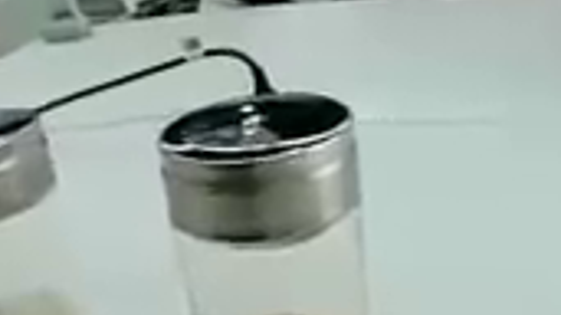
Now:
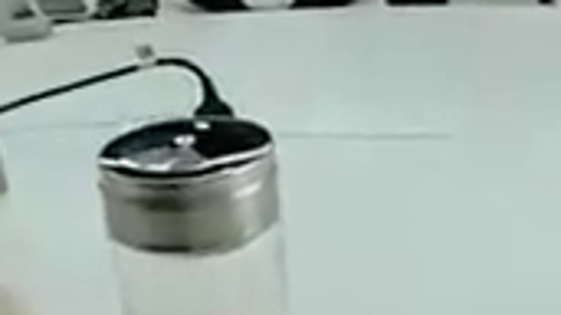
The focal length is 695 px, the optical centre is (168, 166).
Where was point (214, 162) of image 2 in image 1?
[287, 143]
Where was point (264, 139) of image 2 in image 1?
[341, 115]
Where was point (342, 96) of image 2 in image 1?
[396, 83]
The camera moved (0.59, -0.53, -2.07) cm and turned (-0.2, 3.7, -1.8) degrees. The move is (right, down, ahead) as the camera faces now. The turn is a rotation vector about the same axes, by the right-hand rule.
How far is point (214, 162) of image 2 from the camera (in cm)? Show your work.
In image 1: (287, 143)
Lens distortion: small
With the camera's turn undone = (287, 143) rotated by (0.2, -3.7, 1.8) degrees = (242, 144)
Parallax in x = 242 - 214 = 28 px
Pixels from centre = 242 - 168 = 74 px
Depth = (focal length * move right - pixels from centre * move ahead) / parallax = (695 * 0.59 - 74 * (-2.07)) / 28 = (410.05 - (-153.18)) / 28 = 563.23 / 28 = 20.1 cm
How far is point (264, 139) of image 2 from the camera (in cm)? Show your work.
In image 1: (341, 115)
Lens distortion: small
With the camera's turn undone = (341, 115) rotated by (0.2, -3.7, 1.8) degrees = (296, 118)
Parallax in x = 296 - 264 = 32 px
Pixels from centre = 296 - 168 = 128 px
Depth = (focal length * move right - pixels from centre * move ahead) / parallax = (695 * 0.59 - 128 * (-2.07)) / 32 = (410.05 - (-264.96)) / 32 = 675.01 / 32 = 21.1 cm
